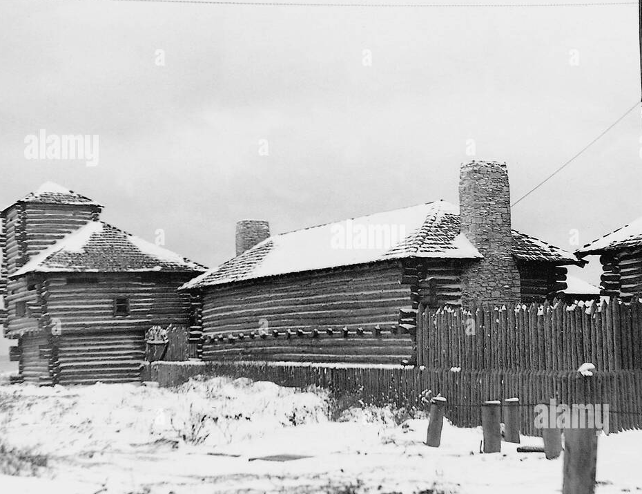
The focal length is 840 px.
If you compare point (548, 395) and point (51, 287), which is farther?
point (51, 287)

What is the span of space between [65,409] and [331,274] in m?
8.08

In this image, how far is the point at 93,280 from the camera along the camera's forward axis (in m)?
33.4

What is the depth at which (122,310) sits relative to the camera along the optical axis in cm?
3393

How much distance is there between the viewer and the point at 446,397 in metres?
17.6

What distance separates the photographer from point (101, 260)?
33.5 metres

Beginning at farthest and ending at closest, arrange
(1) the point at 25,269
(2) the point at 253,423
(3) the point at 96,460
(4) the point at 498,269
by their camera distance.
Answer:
(1) the point at 25,269 → (4) the point at 498,269 → (2) the point at 253,423 → (3) the point at 96,460

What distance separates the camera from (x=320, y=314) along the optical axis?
80.3ft

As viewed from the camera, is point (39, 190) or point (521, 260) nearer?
point (521, 260)

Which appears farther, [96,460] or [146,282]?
[146,282]

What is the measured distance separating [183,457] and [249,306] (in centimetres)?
1528

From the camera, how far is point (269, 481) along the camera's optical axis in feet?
36.0

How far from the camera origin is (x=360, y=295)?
22824 mm

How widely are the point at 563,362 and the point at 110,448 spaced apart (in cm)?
819

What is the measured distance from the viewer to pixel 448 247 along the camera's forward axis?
2164 centimetres

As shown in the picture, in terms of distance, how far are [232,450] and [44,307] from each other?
68.6ft

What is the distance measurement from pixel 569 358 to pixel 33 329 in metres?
24.4

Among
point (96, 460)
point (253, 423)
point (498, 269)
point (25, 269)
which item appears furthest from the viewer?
point (25, 269)

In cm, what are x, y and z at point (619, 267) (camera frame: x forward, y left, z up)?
(2294, -826, -57)

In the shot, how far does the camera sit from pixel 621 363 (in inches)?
599

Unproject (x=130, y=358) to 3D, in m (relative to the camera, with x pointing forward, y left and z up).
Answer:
(34.18, 7.60, -4.46)

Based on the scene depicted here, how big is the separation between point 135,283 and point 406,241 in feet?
51.2

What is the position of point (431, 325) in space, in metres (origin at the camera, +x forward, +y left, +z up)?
(19.05, -2.50, -1.77)
